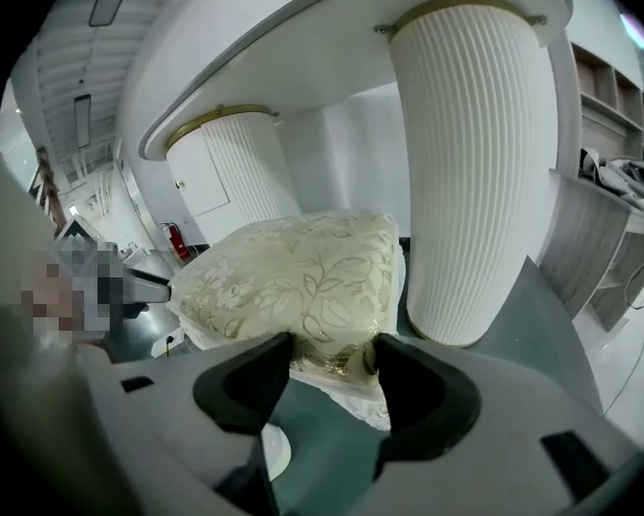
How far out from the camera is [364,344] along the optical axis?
10.4 cm

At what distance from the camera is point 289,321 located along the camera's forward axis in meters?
0.12

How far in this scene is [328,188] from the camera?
0.59 metres

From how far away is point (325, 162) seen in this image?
0.54 metres

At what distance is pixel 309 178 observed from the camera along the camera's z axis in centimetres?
57.8

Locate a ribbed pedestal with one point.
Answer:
[474,155]

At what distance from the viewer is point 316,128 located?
46.3 centimetres

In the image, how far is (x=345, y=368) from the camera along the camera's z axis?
0.341ft

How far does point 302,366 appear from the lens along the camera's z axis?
0.11 m
